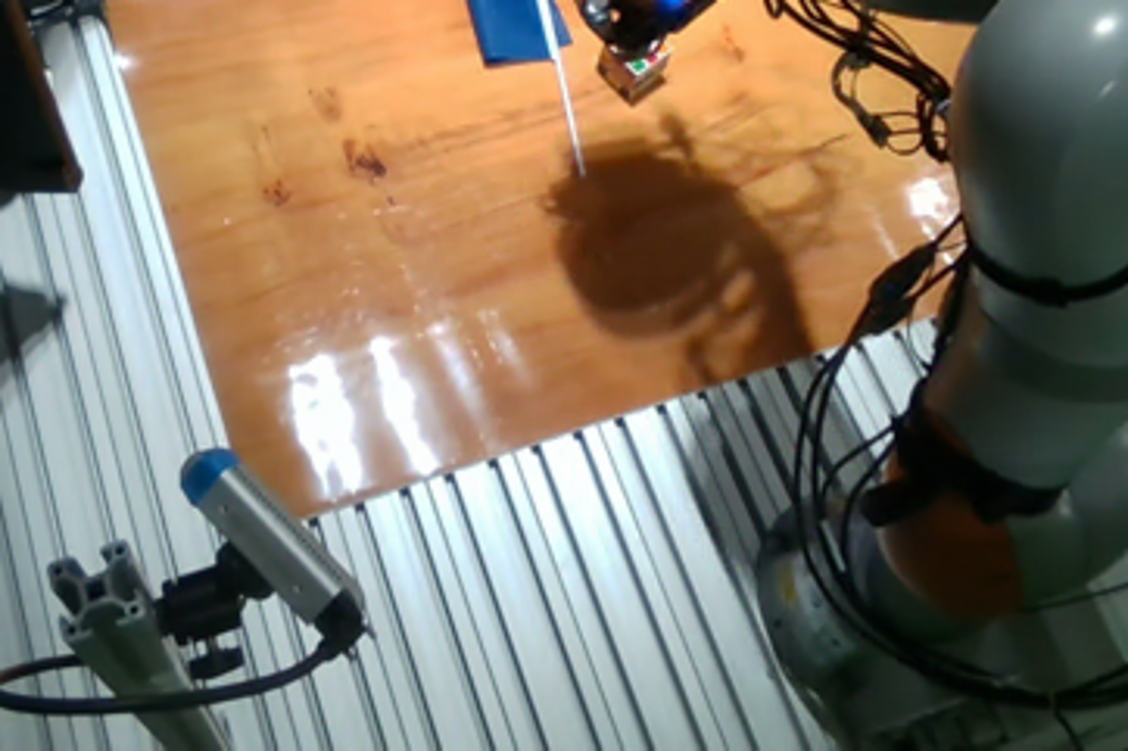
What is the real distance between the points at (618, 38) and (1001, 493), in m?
0.57
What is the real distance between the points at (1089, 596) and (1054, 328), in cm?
24.5
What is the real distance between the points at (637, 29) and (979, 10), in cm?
46.5
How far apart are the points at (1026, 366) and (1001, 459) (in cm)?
7.2
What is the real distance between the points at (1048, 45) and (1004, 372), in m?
0.25
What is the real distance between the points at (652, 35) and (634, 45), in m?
0.02
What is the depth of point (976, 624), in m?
0.98
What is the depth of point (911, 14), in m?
0.89
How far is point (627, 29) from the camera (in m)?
1.33
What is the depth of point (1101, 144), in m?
0.72
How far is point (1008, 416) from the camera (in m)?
0.90
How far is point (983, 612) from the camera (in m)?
0.97
